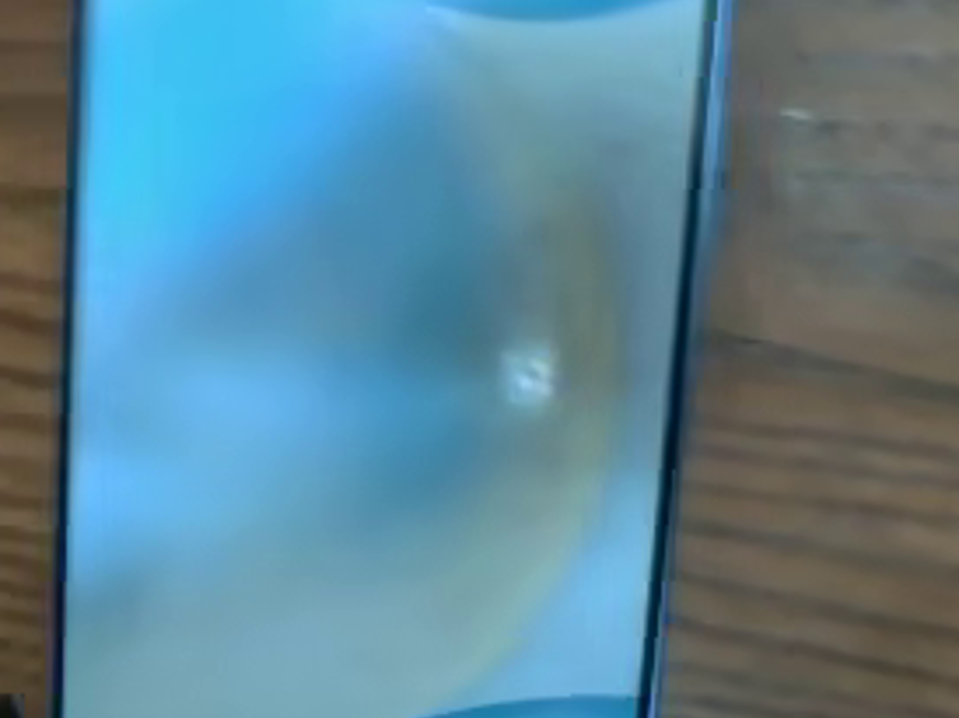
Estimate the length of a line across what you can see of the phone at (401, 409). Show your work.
Real span ≈ 7.4 cm
Edges: (63, 394), (682, 423)
Apparent span = sqrt((682 - 63)^2 + (423 - 394)^2) = 620 px
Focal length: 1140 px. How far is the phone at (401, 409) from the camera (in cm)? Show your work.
Depth = focal length * real span / apparent span = 1140 * 7.4 / 620 = 13.6 cm
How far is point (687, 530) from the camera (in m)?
0.143
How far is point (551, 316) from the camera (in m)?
0.132
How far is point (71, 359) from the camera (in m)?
0.136
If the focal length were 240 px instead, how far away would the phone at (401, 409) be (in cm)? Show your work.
Depth = focal length * real span / apparent span = 240 * 7.4 / 620 = 2.9 cm
